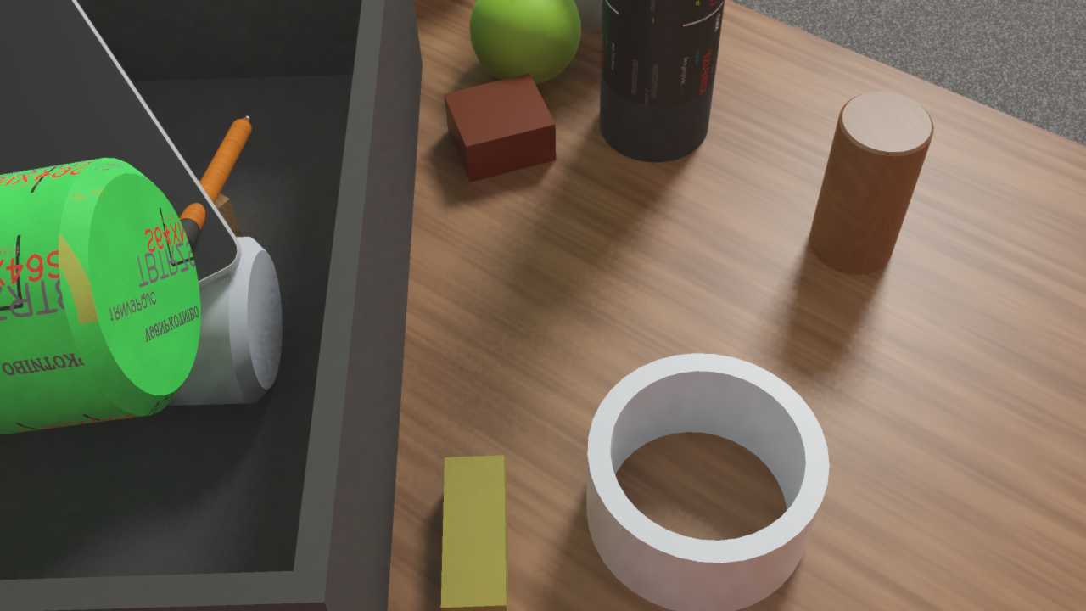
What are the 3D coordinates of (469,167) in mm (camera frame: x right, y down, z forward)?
(-38, -72, 592)

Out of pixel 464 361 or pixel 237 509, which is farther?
pixel 464 361

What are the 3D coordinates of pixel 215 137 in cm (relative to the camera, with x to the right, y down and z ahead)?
(-18.0, -9.2, 62.1)

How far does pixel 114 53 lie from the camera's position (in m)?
0.635

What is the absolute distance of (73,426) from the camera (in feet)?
1.669

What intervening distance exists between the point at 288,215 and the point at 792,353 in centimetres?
26.4

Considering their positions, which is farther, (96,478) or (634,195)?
(634,195)

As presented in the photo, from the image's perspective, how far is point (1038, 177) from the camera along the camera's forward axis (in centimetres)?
59.3

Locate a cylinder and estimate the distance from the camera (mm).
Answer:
(869, 181), 505 mm

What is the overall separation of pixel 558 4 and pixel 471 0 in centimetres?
10.4

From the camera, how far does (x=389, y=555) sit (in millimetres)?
464

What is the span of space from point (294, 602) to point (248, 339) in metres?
0.162

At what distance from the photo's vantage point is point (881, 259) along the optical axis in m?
0.549

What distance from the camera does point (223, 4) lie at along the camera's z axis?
61.0 cm

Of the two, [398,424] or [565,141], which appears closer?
[398,424]

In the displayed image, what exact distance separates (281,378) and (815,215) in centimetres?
26.8

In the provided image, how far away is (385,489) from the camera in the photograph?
1.512 feet

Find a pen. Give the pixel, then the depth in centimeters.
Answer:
(216, 176), 48.8 centimeters

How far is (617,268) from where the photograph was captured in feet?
1.843
